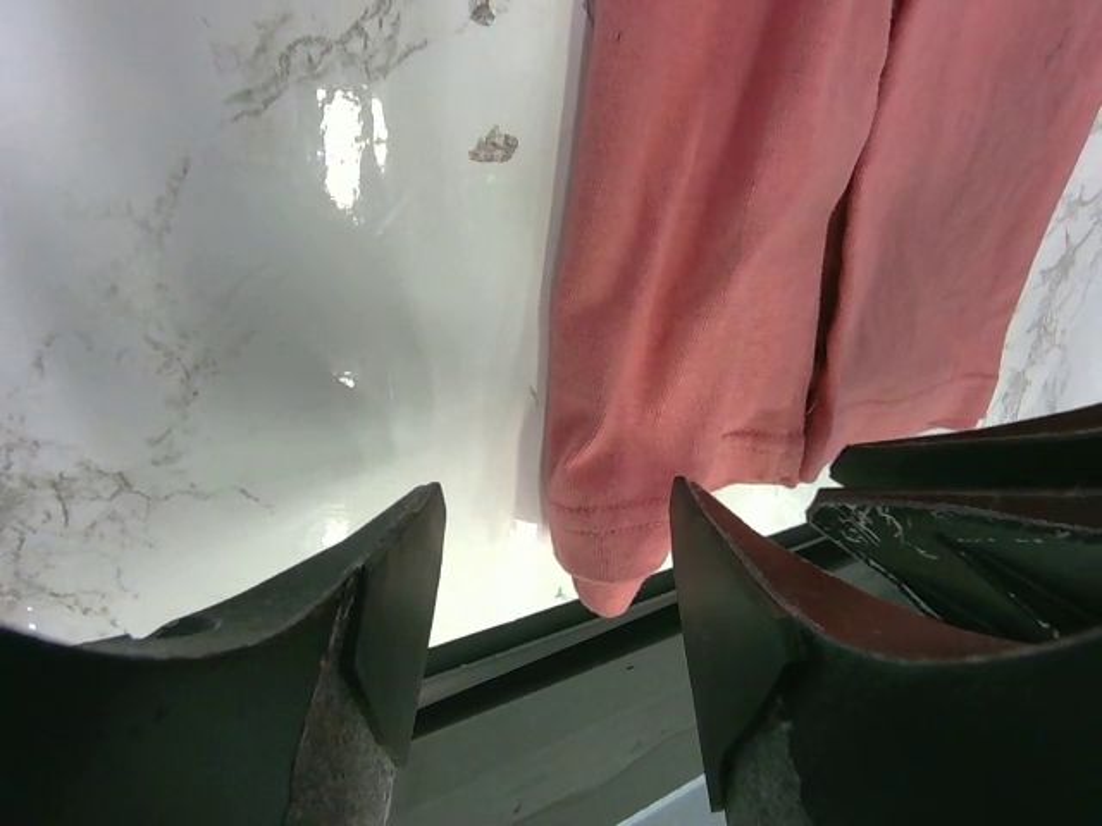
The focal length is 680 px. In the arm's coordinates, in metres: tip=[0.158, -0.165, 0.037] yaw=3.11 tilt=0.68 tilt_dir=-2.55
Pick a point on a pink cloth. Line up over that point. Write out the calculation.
Pink cloth: pixel (751, 128)
Spot straight below the gripper: (484, 438)
Error right in the image ~ 0.068 m
Error up in the image ~ 0.071 m
Image right, in the arm's axes = (cos(yaw), sin(yaw)) = (cos(3.11), sin(3.11)) = (-1.000, 0.032)
Image up, in the arm's axes = (-sin(yaw), cos(yaw)) = (-0.032, -1.000)
Move = error right * image right + error up * image up = 0.068 * (-1.000, 0.032) + 0.071 * (-0.032, -1.000) = (-0.070, -0.069) m
New position = tip + move = (0.158, -0.165) + (-0.070, -0.069) = (0.088, -0.234) m
Distance to move = sqrt((-0.070)**2 + (-0.069)**2) = 0.098 m
Lined up before the move (within 0.02 m)? 0.098 >= 0.02, so no
